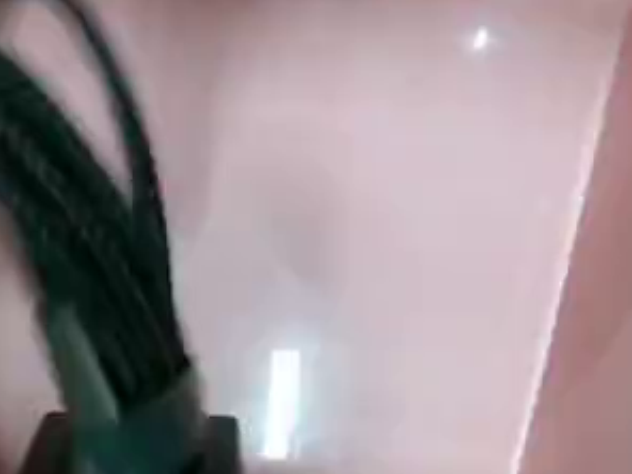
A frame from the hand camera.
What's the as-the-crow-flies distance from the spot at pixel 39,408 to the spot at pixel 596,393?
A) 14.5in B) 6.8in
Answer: B
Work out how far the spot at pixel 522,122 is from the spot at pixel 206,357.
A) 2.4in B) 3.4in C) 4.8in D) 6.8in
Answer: C
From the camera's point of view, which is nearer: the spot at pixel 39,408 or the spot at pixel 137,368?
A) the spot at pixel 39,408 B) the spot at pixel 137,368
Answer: B
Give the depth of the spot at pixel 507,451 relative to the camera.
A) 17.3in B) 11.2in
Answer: B
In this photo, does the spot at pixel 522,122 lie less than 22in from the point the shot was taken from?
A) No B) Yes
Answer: B
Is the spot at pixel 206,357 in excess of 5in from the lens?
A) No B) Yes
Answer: B
